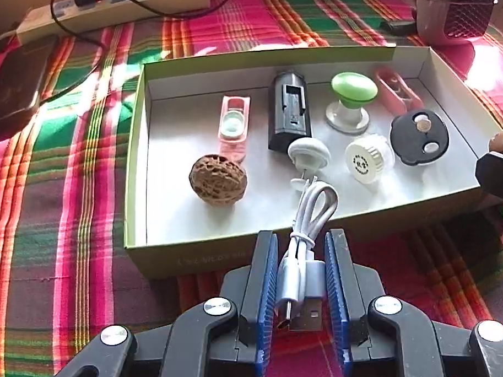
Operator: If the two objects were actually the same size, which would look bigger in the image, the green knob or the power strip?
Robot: the green knob
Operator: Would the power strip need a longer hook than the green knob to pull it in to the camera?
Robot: yes
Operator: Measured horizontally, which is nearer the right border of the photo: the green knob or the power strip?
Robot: the green knob
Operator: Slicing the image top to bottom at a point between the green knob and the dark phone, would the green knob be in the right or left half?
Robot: right
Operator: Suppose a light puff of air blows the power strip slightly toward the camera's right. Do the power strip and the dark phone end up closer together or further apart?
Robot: further apart
